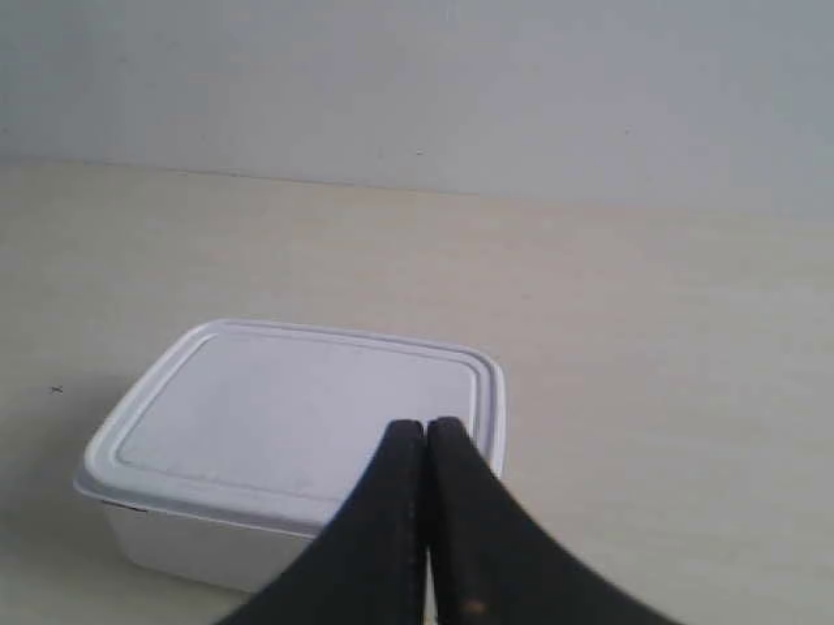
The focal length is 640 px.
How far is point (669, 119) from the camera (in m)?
0.627
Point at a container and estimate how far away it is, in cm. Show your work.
Pixel: (244, 436)
Edges: (107, 515), (460, 346)
Apparent size = √((460 − 107)² + (515 − 346)²) = 391 px
True size ≈ 18.6 cm
Depth = focal length × true size ÷ apparent size = 640 × 18.6 ÷ 391 = 30.4 cm
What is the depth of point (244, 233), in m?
0.611
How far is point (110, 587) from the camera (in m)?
0.296
